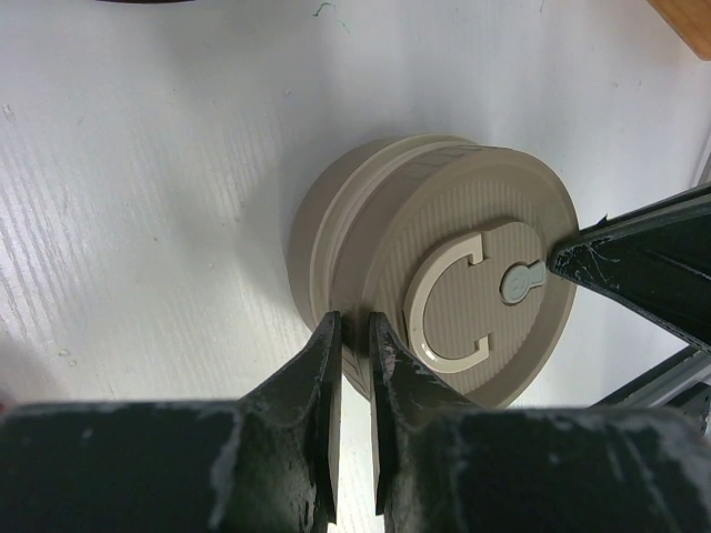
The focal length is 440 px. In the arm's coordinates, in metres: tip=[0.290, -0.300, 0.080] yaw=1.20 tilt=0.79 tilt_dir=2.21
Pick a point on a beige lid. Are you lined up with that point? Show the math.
Beige lid: at (428, 230)
Where the gripper would land, going straight down: (314, 293)
Gap right in the picture ≈ 0.024 m
Gap up in the picture ≈ 0.031 m
Picture right, in the arm's axes = (cos(yaw), sin(yaw)) = (cos(1.20), sin(1.20)) = (0.362, 0.932)
Picture up, in the arm's axes = (-sin(yaw), cos(yaw)) = (-0.932, 0.362)
Move = gap right × picture right + gap up × picture up = 0.024 × (0.362, 0.932) + 0.031 × (-0.932, 0.362) = (-0.020, 0.034) m
New position = tip + move = (0.290, -0.300) + (-0.020, 0.034) = (0.270, -0.266) m
Length of the move = √((-0.020)² + 0.034²) = 0.039 m
Lined up (within 0.02 m)? 0.039 ≥ 0.02, so no
